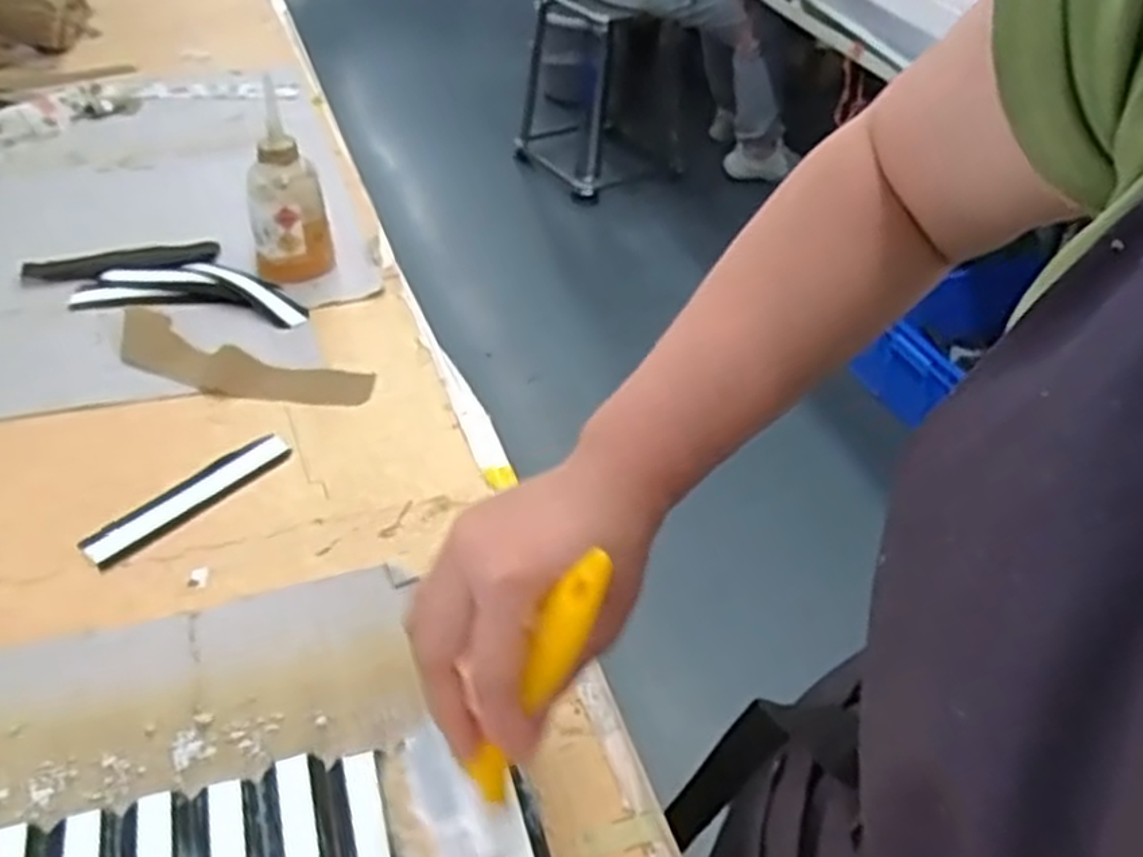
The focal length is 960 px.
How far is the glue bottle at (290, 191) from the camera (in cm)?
79.8
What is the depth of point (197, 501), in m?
0.62
